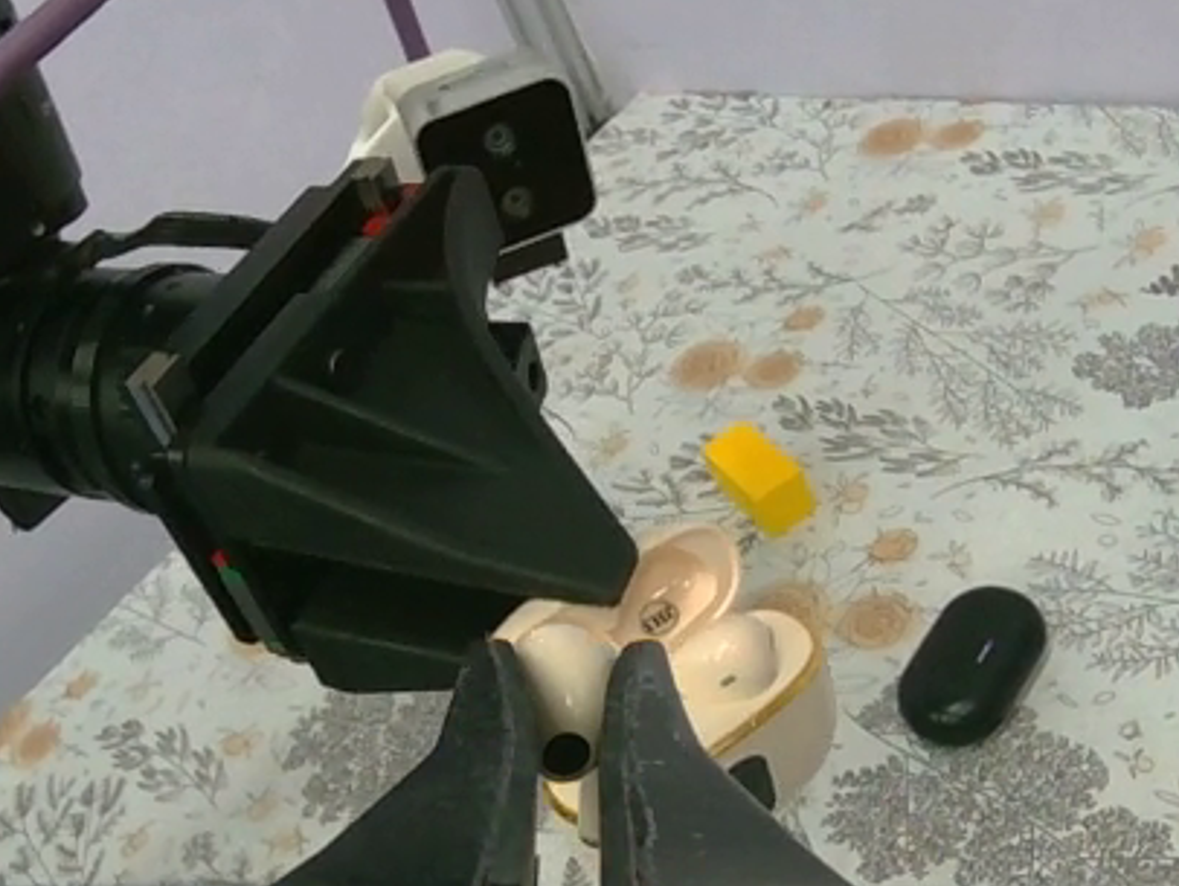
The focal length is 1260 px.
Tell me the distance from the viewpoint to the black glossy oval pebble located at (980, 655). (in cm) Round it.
44 centimetres
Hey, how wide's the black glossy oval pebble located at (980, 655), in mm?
37 millimetres
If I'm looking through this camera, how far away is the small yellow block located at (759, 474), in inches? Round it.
22 inches
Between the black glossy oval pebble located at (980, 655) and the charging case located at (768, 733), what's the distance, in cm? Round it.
26 centimetres
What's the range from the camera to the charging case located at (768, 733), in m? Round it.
0.21 metres
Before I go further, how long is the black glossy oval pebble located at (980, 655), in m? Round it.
0.06 metres
